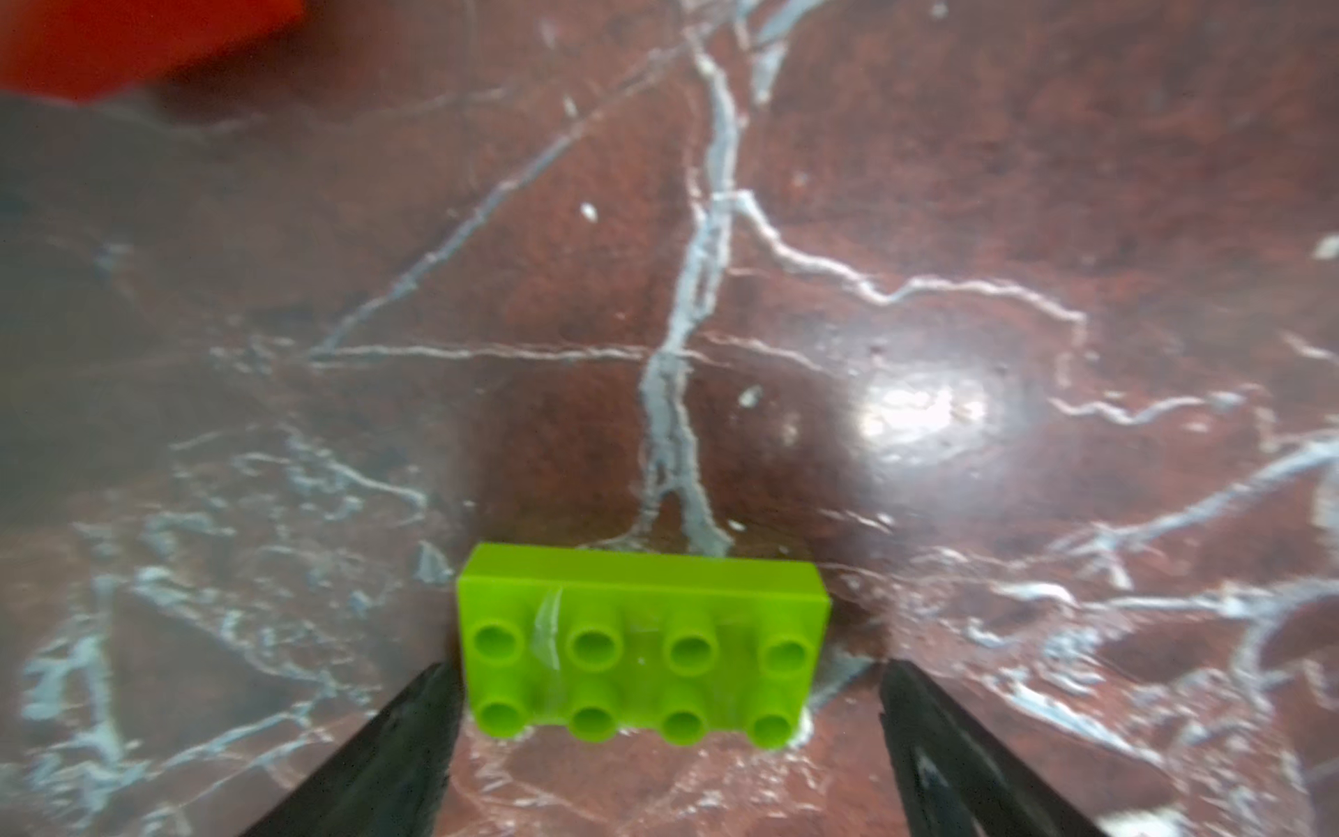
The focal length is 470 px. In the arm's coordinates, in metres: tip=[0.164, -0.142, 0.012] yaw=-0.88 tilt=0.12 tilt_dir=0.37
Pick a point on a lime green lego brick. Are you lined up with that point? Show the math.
Lime green lego brick: pixel (602, 640)
Going straight down, the gripper lands at: (667, 682)
Offset right in the image ≈ -0.012 m
Offset up in the image ≈ 0.019 m
Image right, in the arm's axes = (cos(yaw), sin(yaw)) = (cos(-0.88), sin(-0.88)) = (0.637, -0.771)
Image up, in the arm's axes = (-sin(yaw), cos(yaw)) = (0.771, 0.637)
Move = offset right * image right + offset up * image up = -0.012 * (0.637, -0.771) + 0.019 * (0.771, 0.637) = (0.007, 0.021) m
Goal = tip + move = (0.164, -0.142) + (0.007, 0.021) = (0.171, -0.121) m
Length of the move = sqrt(0.007^2 + 0.021^2) = 0.022 m
Lined up (within 0.02 m)? 0.022 >= 0.02, so no
